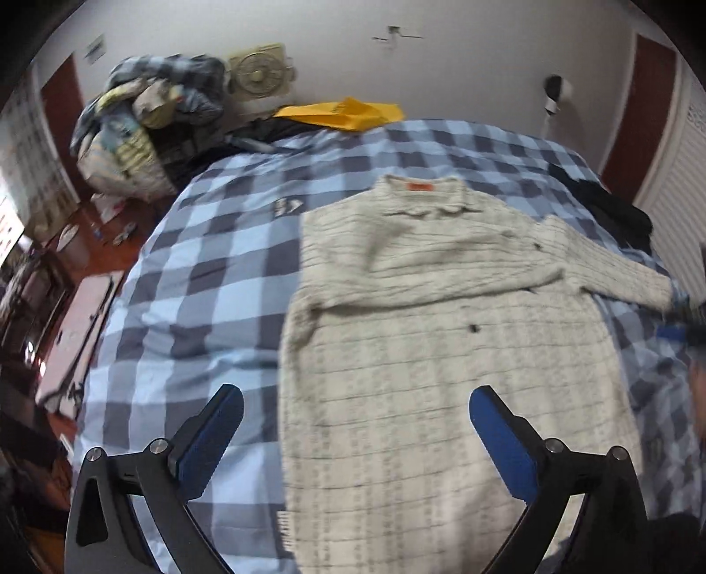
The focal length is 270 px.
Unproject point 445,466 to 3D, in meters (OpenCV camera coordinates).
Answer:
(0.097, 0.178, 0.254)

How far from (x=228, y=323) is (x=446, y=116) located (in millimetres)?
2065

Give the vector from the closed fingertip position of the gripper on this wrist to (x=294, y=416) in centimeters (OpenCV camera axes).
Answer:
(-7.0, 8.8, 14.9)

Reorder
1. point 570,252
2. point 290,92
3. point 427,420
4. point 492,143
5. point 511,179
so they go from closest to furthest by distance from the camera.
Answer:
1. point 427,420
2. point 570,252
3. point 511,179
4. point 492,143
5. point 290,92

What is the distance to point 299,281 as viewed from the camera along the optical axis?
0.41m

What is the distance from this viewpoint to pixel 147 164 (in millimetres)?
888

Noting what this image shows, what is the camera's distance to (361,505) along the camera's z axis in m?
0.23

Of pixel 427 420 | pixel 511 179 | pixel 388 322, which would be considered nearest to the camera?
pixel 427 420

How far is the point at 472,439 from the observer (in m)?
0.27

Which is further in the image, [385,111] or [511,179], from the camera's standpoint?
[385,111]

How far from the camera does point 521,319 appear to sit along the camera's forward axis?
13.92 inches

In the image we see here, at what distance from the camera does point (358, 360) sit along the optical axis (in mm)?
329

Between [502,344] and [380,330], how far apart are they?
17.1cm

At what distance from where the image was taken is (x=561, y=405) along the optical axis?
0.28 m

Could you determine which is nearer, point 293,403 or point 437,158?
point 293,403

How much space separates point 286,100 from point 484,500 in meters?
1.97

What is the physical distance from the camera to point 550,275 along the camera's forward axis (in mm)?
391

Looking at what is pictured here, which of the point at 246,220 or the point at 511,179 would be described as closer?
the point at 246,220

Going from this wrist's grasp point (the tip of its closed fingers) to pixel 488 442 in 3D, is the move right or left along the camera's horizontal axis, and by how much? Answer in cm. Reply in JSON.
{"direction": "right", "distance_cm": 5.0}

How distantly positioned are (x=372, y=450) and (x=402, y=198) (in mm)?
452

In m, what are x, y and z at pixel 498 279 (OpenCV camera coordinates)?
(0.220, -0.041, 0.385)

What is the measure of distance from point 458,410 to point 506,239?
1.053ft

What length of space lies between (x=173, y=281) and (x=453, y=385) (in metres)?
0.50

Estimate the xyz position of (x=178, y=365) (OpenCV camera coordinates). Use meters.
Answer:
(-0.261, 0.087, 0.327)

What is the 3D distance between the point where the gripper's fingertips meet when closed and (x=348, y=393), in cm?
18.7

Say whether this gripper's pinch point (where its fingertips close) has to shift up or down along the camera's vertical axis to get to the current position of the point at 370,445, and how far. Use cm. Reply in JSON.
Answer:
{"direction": "down", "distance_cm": 11.9}

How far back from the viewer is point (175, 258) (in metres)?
0.46
